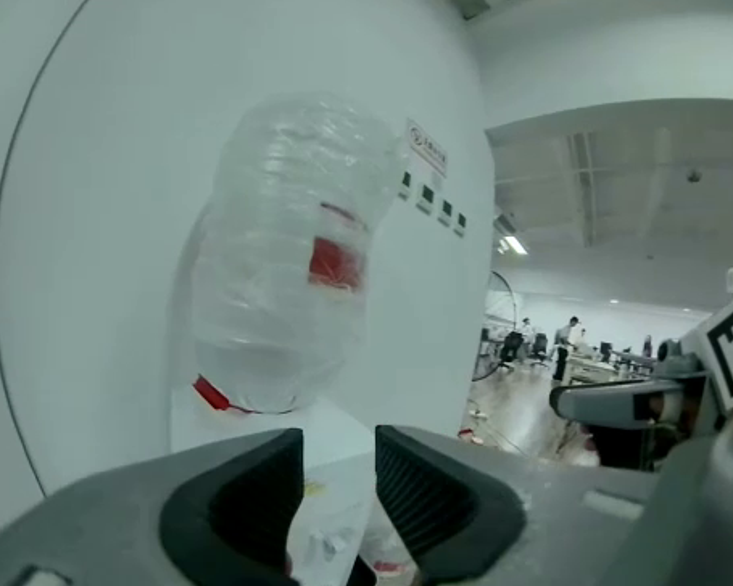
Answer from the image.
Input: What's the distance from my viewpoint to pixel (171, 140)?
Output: It's 34.2 cm away.
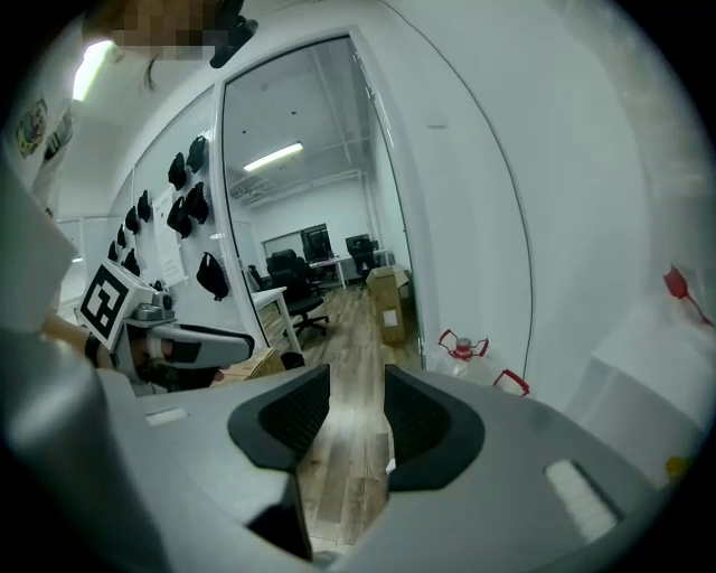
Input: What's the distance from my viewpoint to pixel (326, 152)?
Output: It's 311.7 cm away.
